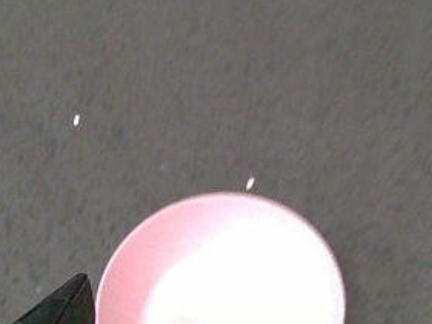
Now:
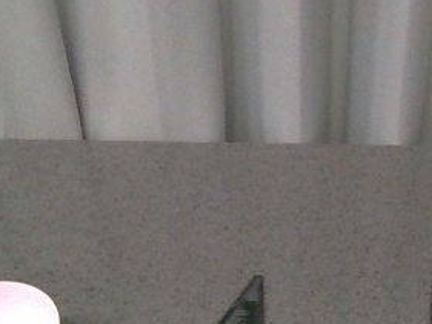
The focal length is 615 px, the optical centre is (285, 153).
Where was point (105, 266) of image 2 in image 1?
[71, 110]
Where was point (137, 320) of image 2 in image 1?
[108, 192]
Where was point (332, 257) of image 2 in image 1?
[363, 120]
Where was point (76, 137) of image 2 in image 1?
out of view
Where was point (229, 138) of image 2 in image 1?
out of view
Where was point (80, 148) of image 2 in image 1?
out of view
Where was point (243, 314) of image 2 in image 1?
on the gripper
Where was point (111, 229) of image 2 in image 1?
[81, 57]
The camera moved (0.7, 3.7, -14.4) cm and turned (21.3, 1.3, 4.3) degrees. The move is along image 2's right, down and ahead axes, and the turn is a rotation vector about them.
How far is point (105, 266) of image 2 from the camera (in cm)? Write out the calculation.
Match in image 1: (71, 110)
Lens distortion: small
Corrected for the turn = (71, 110) rotated by (-21.3, -1.3, -4.3) degrees = (50, 363)
Shift in y = 363 - 266 = 97 px
Pixels from centre = 363 - 153 = 210 px
Depth = (focal length * move down - pixels from centre * move ahead) / shift = (615 * 3.7 - 210 * (-14.4)) / 97 = (2275.5 - (-3024)) / 97 = 5299.5 / 97 = 54.6 cm
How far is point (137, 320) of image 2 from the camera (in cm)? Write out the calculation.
Match in image 1: (108, 192)
Lens distortion: small
Corrected for the turn = (108, 192) rotated by (-21.3, -1.3, -4.3) degrees = (86, 456)
Shift in y = 456 - 320 = 136 px
Pixels from centre = 456 - 153 = 303 px
Depth = (focal length * move down - pixels from centre * move ahead) / shift = (615 * 3.7 - 303 * (-14.4)) / 136 = (2275.5 - (-4363.2)) / 136 = 6638.7 / 136 = 48.8 cm
